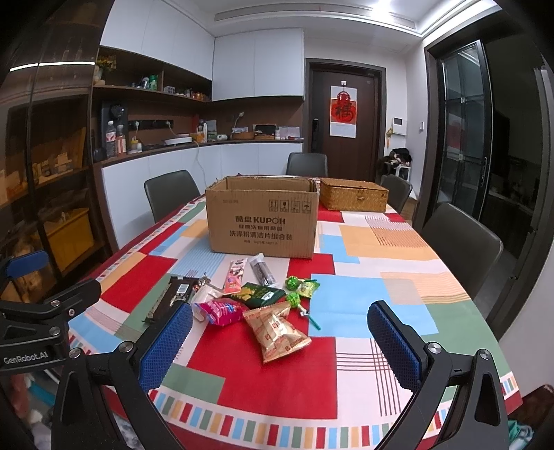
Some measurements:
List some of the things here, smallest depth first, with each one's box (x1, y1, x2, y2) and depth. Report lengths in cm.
gold snack bag: [243, 302, 312, 363]; 24.7 cm
pink snack package: [197, 299, 249, 326]; 27.6 cm
dark green snack package: [225, 282, 286, 309]; 31.9 cm
green lollipop: [286, 292, 321, 330]; 32.2 cm
pink snack package: [223, 258, 248, 295]; 36.2 cm
green lollipop: [285, 276, 301, 291]; 36.5 cm
clear plastic tube: [250, 253, 278, 287]; 40.5 cm
cardboard box: [206, 176, 319, 258]; 42.4 cm
brown wicker box: [320, 178, 388, 212]; 74.6 cm
plastic bottle: [106, 120, 116, 158]; 79.1 cm
gray chair: [381, 174, 413, 214]; 89.1 cm
plastic bottle: [116, 125, 126, 156]; 89.6 cm
gray chair: [144, 170, 200, 222]; 100.3 cm
gray chair: [286, 153, 328, 177]; 191.5 cm
brown wicker box: [232, 131, 254, 140]; 218.3 cm

